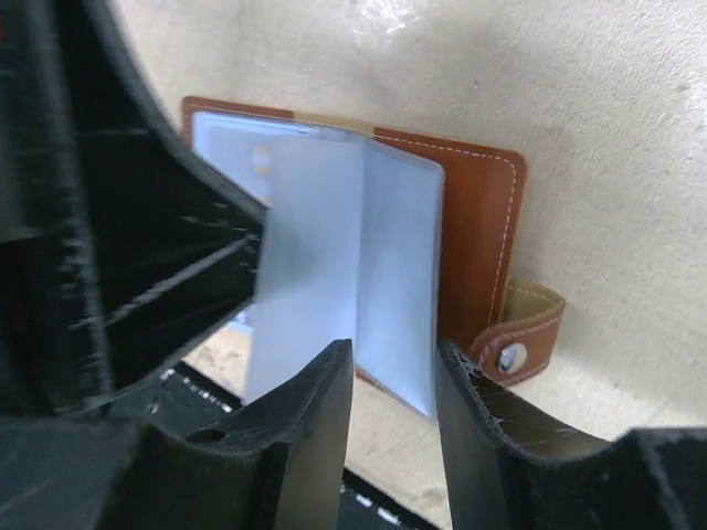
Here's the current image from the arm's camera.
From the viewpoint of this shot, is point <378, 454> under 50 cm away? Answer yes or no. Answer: Yes
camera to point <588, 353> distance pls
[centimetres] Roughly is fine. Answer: 16 cm
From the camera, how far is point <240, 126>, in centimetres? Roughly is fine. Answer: 20 cm
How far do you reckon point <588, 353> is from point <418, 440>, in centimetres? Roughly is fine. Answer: 9 cm
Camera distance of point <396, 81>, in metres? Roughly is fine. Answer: 0.17 m
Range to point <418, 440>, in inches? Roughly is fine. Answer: 8 in
